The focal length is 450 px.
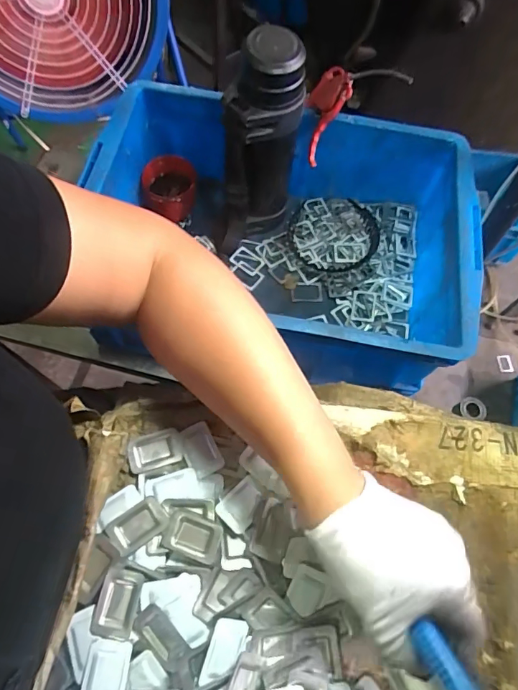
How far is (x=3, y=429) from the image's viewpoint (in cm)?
22.8

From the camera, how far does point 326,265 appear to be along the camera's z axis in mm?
715

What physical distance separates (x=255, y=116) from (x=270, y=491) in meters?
0.416

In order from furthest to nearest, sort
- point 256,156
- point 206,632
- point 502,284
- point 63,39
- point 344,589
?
1. point 502,284
2. point 63,39
3. point 256,156
4. point 206,632
5. point 344,589

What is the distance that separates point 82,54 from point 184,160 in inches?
15.47

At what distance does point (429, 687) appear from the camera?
26.8 cm

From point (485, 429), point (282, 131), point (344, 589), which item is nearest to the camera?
point (344, 589)

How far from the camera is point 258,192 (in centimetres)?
70.7

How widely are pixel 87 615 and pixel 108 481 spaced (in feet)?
0.285

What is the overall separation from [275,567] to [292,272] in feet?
1.545

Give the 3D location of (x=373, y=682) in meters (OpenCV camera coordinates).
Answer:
(0.076, 0.223, 0.298)

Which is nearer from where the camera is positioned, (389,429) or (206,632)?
(206,632)

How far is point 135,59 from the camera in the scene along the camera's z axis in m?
0.924

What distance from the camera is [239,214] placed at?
68.2 centimetres

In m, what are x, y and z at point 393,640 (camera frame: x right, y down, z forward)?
(0.075, 0.164, 0.251)

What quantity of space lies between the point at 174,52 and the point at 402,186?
0.701m

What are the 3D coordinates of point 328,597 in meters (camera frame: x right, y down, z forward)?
(0.047, 0.173, 0.309)

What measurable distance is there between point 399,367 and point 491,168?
116.7 cm

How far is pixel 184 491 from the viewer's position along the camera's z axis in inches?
13.36

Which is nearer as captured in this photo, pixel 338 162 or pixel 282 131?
pixel 282 131

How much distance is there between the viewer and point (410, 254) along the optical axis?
2.342ft

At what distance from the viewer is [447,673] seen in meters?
0.240

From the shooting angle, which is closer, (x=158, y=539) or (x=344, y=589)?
(x=344, y=589)
